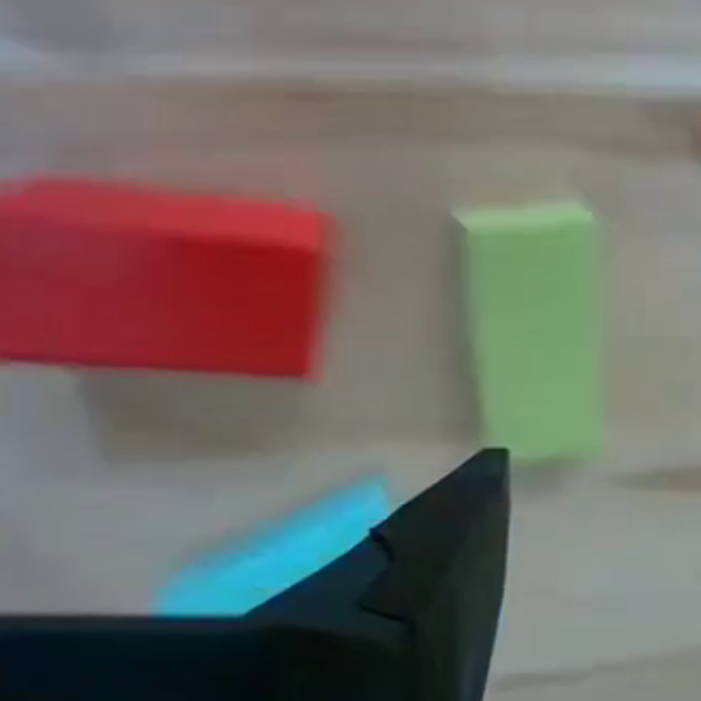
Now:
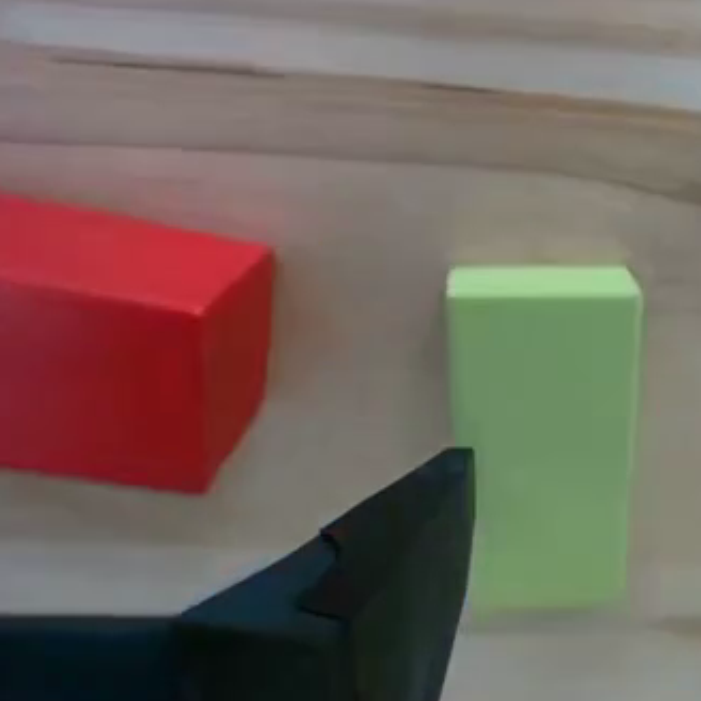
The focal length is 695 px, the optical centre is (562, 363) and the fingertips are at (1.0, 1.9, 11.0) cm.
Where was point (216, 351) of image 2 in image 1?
[297, 286]
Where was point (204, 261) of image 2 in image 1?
[279, 221]
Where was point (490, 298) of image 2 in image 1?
[496, 233]
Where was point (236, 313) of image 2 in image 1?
[314, 252]
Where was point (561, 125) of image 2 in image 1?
[528, 106]
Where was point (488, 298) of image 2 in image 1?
[495, 233]
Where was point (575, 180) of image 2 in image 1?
[539, 143]
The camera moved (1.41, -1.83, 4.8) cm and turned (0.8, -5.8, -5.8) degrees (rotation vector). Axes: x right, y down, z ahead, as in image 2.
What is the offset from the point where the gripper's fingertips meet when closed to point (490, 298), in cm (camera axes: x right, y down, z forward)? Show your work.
Same point in image 1: (496, 233)
Lens distortion: small
Corrected for the turn = (496, 233) rotated by (-0.8, 5.8, 5.8) degrees = (579, 241)
Disparity in x = 579 - 490 = 89 px
Pixels from centre = 579 - 562 = 17 px
Depth = (focal length * move right - pixels from centre * move ahead) / disparity = (695 * 1.41 - 17 * 4.8) / 89 = (979.95 - 81.6) / 89 = 898.35 / 89 = 10.1 cm
Right of the camera = (x - centre x) * depth / focal length = (490 - 562) * 10.1 / 695 = -1.0 cm
Down from the camera = (y - centre y) * depth / focal length = (298 - 363) * 10.1 / 695 = -0.9 cm
From the fingertips = (right, down, depth) - fingertips = (-1.0, -0.9, 10.1) - (1.0, 1.9, 11.0) = (-2.0, -2.8, -0.9) cm
Would closing now pinch that exact spot? no
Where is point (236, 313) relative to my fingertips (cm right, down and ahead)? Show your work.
Same point in image 1: (314, 252)
Lens distortion: small
Corrected for the turn = (314, 252) rotated by (-0.8, 5.8, 5.8) degrees = (403, 245)
Disparity in x = 403 - 236 = 167 px
Pixels from centre = 403 - 562 = -159 px
Depth = (focal length * move right - pixels from centre * move ahead) / disparity = (695 * 1.41 - (-159) * 4.8) / 167 = (979.95 - (-763.2)) / 167 = 1743.15 / 167 = 10.4 cm
Right of the camera = (x - centre x) * depth / focal length = (236 - 562) * 10.4 / 695 = -4.9 cm
Down from the camera = (y - centre y) * depth / focal length = (313 - 363) * 10.4 / 695 = -0.7 cm
From the fingertips = (right, down, depth) - fingertips = (-4.9, -0.7, 10.4) - (1.0, 1.9, 11.0) = (-5.9, -2.6, -0.6) cm
Would closing now pinch that exact spot? no
